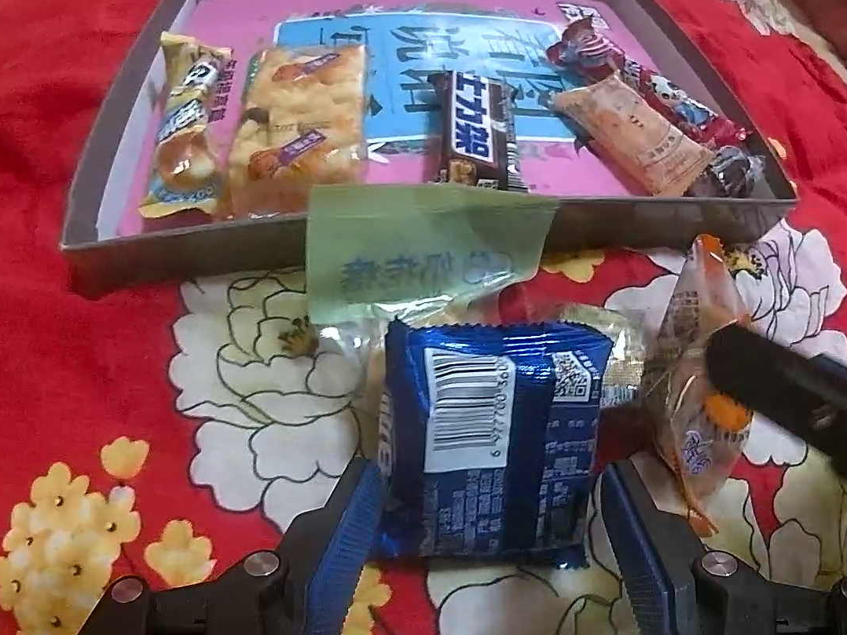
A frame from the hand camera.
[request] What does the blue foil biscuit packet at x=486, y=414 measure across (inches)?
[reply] 2.2 in
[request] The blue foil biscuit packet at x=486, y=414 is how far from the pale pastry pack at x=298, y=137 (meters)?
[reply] 0.108 m
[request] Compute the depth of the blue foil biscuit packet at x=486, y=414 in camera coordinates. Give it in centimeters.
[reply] 11.6 cm
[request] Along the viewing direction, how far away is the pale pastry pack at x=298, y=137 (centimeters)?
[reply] 14.0 cm
